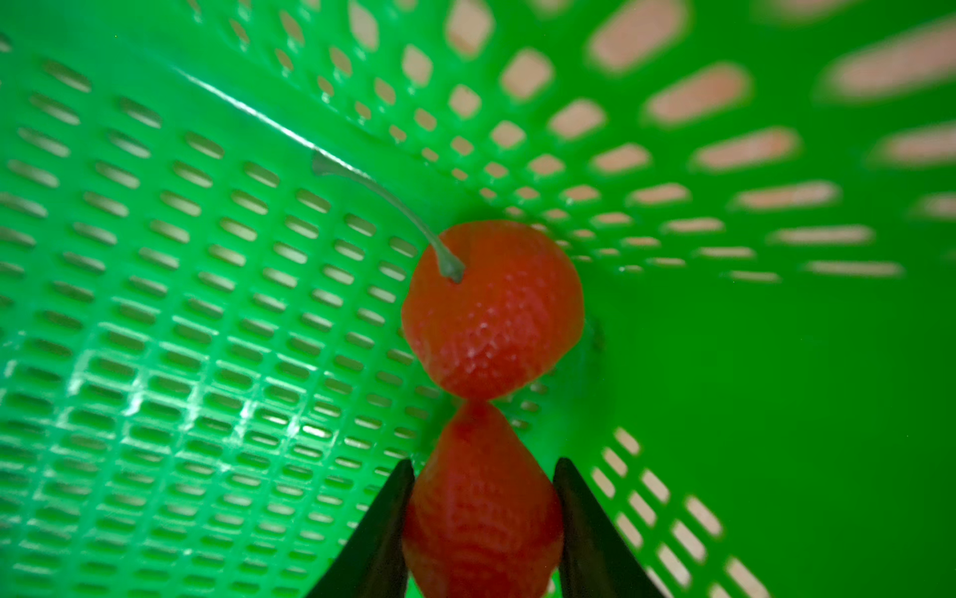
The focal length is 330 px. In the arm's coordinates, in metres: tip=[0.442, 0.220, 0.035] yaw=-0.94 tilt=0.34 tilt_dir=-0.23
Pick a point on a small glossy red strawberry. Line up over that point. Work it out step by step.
Small glossy red strawberry: pixel (481, 522)
Spot straight below the gripper: (478, 484)
Gap right in the image ≈ -0.004 m
Gap up in the image ≈ 0.009 m (measured parallel to the ground, though from here the point appears below the landing spot)
Image right, in the arm's axes = (cos(yaw), sin(yaw)) = (cos(-0.94), sin(-0.94)) = (0.590, -0.808)
Image up, in the arm's axes = (-sin(yaw), cos(yaw)) = (0.808, 0.590)
Move = gap right · image right + gap up · image up = -0.004 · (0.590, -0.808) + 0.009 · (0.808, 0.590) = (0.005, 0.009) m
Target = tip + move = (0.442, 0.220) + (0.005, 0.009) = (0.447, 0.229) m
Length of the move = √(0.005² + 0.009²) = 0.010 m
Already lined up (within 0.02 m)? 0.010 < 0.02, so yes
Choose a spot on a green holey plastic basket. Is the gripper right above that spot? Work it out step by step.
Green holey plastic basket: pixel (155, 310)
Spot straight below the gripper: (478, 484)
Gap right in the image ≈ -0.088 m
Gap up in the image ≈ 0.044 m
Image right, in the arm's axes = (cos(yaw), sin(yaw)) = (cos(-0.94), sin(-0.94)) = (0.590, -0.808)
Image up, in the arm's axes = (-sin(yaw), cos(yaw)) = (0.808, 0.590)
Move = gap right · image right + gap up · image up = -0.088 · (0.590, -0.808) + 0.044 · (0.808, 0.590) = (-0.016, 0.097) m
Target = tip + move = (0.442, 0.220) + (-0.016, 0.097) = (0.426, 0.317) m
Length of the move = √((-0.016)² + 0.097²) = 0.098 m
Lined up (within 0.02 m)? 0.098 ≥ 0.02, so no
